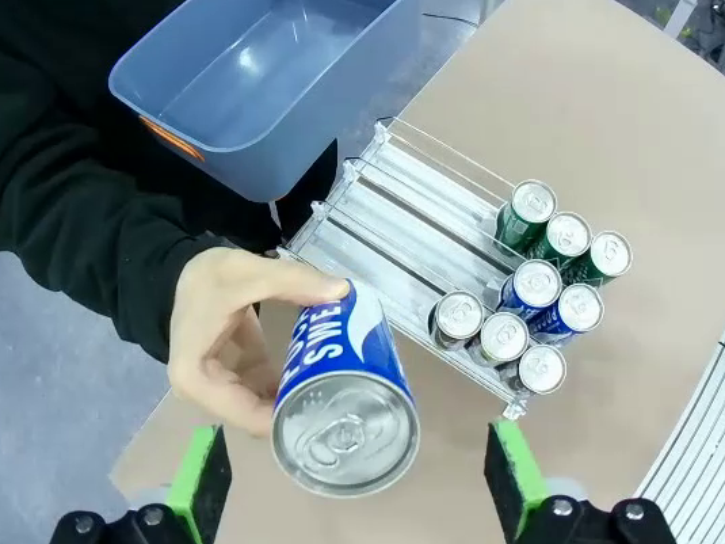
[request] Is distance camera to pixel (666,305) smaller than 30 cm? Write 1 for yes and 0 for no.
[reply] 0
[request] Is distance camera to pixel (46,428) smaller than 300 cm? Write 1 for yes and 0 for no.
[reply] 1
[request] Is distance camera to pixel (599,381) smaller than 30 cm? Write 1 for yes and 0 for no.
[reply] 0
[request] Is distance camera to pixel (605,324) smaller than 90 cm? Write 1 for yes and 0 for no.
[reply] 1
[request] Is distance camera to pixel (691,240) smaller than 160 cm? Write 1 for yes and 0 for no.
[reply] 1
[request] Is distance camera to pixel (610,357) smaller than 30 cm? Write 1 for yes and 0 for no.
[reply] 0
